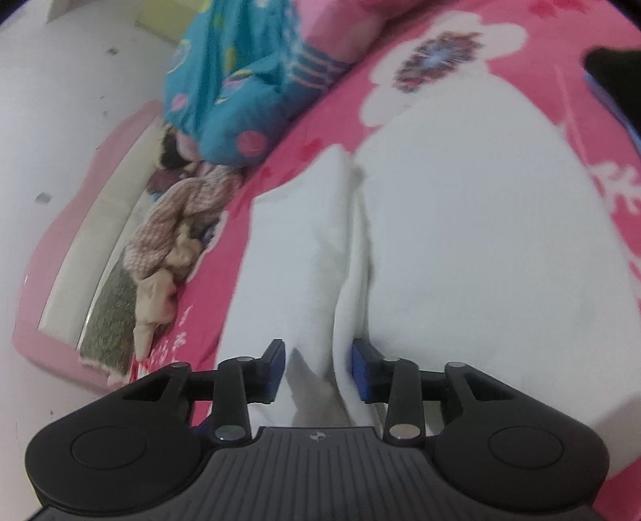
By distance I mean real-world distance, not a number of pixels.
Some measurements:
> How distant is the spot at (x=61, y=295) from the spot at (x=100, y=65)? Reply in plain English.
Estimated: 151.9cm.
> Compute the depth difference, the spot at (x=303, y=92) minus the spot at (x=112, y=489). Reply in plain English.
Around 43.1cm deeper.
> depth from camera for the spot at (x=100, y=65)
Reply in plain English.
It's roughly 116.5cm from the lens.
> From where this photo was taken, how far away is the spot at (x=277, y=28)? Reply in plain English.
43.8cm.
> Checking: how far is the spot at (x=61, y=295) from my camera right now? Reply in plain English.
Roughly 84.4cm.
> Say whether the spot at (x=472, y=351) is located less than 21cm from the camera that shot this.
yep
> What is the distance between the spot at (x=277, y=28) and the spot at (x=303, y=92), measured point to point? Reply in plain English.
17.2cm
